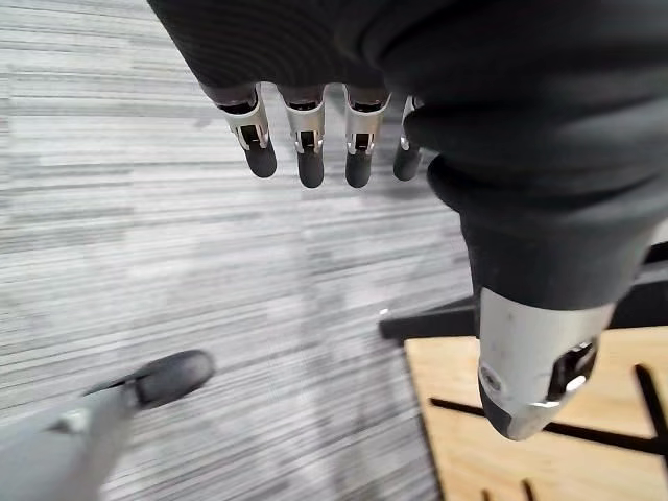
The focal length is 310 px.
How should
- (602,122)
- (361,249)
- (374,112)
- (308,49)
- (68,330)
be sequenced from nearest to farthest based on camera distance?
(602,122), (308,49), (374,112), (68,330), (361,249)

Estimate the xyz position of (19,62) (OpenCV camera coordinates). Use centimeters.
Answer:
(-72.0, -43.9, 68.2)

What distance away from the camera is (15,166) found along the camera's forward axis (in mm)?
629

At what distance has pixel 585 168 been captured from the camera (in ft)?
0.179

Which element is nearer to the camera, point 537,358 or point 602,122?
point 602,122

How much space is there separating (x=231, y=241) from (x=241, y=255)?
4.0 cm

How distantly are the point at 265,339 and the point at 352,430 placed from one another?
0.284 metres

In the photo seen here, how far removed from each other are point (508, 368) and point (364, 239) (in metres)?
0.779

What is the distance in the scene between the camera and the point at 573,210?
0.061 meters

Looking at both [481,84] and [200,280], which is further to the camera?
[200,280]

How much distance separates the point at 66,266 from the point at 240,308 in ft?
1.093

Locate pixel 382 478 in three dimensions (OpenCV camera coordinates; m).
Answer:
(0.089, 0.492, 0.710)

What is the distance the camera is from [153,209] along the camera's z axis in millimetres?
699

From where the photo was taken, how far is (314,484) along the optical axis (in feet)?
2.148

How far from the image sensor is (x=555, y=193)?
0.198ft

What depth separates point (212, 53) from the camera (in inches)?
3.24

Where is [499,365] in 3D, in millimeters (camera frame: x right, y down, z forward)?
(51, 35, 104)

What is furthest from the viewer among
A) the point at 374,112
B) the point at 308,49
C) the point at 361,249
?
the point at 361,249

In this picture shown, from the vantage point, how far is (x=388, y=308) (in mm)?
836

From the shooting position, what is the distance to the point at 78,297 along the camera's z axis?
0.597 meters

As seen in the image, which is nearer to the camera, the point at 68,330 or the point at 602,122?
the point at 602,122

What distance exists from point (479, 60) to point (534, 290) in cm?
5.5

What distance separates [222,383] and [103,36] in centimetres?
87.4
